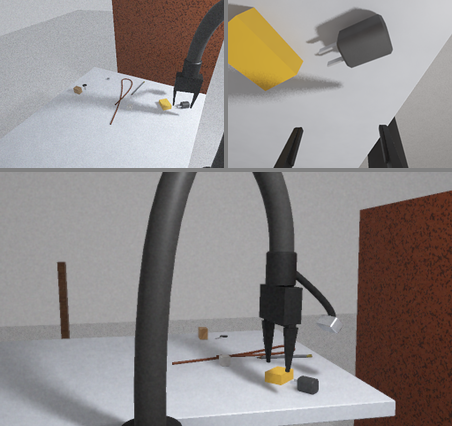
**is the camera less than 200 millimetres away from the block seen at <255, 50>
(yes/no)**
Yes

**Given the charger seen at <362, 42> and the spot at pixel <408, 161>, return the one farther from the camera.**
The spot at pixel <408, 161>

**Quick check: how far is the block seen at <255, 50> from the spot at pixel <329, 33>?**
54 millimetres

